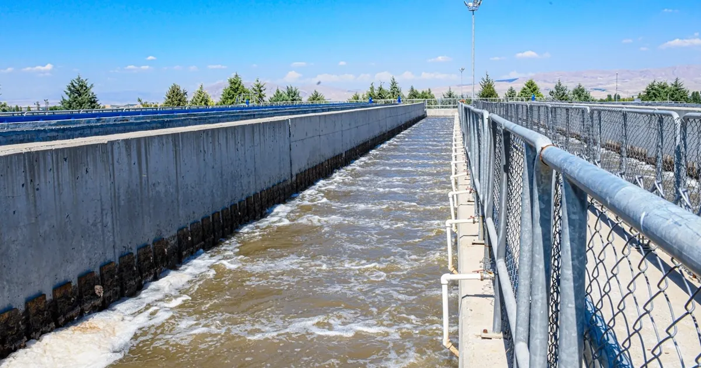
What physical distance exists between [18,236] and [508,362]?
5019 millimetres

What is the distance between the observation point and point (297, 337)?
706 cm

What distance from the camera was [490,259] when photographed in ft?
19.8

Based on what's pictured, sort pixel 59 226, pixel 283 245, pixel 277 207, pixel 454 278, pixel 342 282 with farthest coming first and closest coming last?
pixel 277 207 → pixel 283 245 → pixel 342 282 → pixel 59 226 → pixel 454 278

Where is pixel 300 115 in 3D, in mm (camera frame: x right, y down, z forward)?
(-1531, -2086, 19438)

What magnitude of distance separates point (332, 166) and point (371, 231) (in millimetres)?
11155

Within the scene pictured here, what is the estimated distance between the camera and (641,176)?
9.00m

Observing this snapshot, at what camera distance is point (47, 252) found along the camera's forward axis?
22.7 feet

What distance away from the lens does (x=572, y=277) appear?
1.91 m

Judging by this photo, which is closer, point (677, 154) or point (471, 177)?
point (677, 154)

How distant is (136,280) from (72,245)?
4.97ft

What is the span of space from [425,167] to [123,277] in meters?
16.8

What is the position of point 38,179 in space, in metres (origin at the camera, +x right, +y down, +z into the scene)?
(-3.41, -0.05, 6.92)

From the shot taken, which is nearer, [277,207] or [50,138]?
[50,138]

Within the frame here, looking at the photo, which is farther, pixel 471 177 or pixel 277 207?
pixel 277 207

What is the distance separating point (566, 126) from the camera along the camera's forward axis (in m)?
15.9

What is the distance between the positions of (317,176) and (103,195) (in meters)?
12.9

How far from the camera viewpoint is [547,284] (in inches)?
96.3

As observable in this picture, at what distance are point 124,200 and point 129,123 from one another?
7355 mm

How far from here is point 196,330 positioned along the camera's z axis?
23.8ft

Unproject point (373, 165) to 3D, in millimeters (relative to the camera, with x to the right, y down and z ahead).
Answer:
(938, -748, 25781)

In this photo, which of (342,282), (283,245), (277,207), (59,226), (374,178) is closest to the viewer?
(59,226)

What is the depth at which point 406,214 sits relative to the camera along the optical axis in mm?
14203
